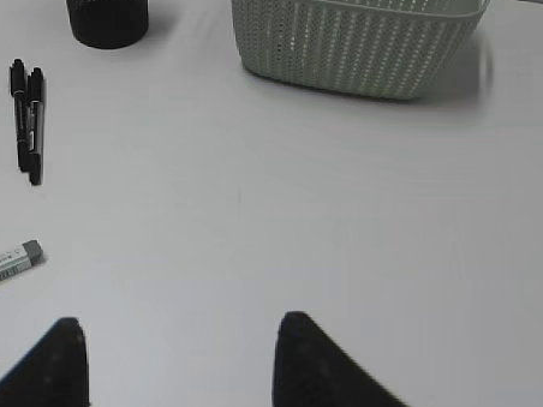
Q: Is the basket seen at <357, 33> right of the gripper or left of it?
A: Right.
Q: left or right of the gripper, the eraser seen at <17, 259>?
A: Left.
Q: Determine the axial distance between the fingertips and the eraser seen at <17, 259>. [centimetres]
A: 25.7 cm.
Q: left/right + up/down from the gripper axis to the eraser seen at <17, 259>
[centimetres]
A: 10.7 cm left, 10.3 cm down.
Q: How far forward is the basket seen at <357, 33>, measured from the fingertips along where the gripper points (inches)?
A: 14.7 in.
